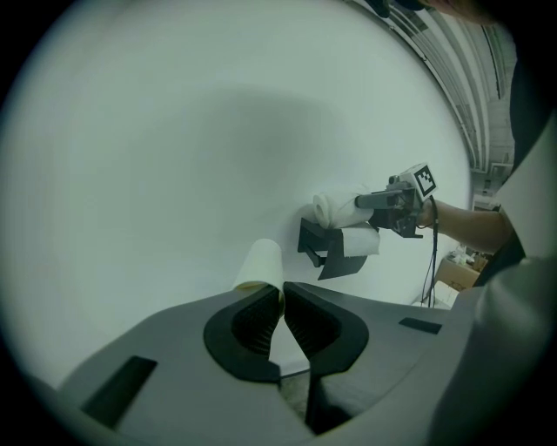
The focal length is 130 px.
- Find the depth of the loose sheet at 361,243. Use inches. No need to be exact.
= 10
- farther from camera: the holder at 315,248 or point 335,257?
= holder at 315,248
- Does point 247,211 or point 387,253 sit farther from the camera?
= point 387,253
